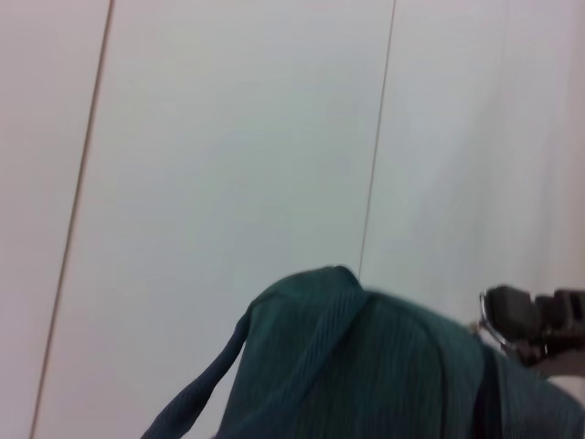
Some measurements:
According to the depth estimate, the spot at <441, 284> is 81.9 cm from the camera.
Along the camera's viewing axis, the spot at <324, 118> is 61.1 cm out.
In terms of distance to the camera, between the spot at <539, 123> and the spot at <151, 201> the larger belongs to the spot at <539, 123>.
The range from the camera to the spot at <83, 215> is 42.0 cm.
